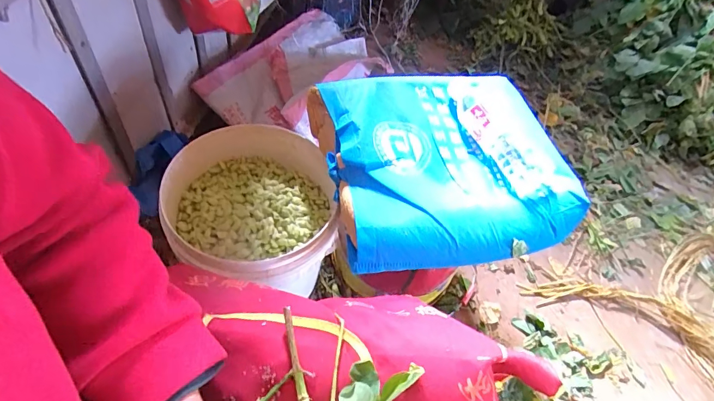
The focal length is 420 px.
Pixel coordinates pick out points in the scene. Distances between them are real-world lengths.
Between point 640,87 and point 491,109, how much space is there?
82.4cm

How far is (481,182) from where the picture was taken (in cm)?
60.6

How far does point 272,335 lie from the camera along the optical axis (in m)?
0.368

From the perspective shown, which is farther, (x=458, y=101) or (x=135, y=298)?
(x=458, y=101)

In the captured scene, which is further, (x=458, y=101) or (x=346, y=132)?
(x=458, y=101)

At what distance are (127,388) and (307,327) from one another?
0.475 feet

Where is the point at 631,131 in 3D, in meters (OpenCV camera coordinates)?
(0.815, -0.206, 1.233)

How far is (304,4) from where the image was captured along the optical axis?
1.305 m

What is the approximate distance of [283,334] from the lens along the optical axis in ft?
1.209

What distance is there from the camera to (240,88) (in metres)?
1.046

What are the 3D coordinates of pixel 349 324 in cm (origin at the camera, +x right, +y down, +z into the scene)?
(-0.7, 11.1, 37.1)

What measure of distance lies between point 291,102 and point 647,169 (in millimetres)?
1029

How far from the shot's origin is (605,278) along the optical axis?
97.4 centimetres

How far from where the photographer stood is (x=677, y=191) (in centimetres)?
115.7

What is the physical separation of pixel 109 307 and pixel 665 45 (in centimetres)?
146.4

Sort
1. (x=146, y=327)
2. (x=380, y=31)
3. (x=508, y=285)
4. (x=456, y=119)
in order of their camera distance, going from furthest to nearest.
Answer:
(x=380, y=31)
(x=508, y=285)
(x=456, y=119)
(x=146, y=327)

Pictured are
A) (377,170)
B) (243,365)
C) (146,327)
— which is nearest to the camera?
(146,327)

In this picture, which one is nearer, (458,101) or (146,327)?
(146,327)

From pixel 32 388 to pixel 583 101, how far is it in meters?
1.455

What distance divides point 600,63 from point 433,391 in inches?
53.71

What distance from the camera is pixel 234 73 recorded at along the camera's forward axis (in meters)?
1.045

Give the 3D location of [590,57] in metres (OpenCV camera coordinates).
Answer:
(0.756, -0.464, 1.347)

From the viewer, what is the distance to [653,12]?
118.5cm
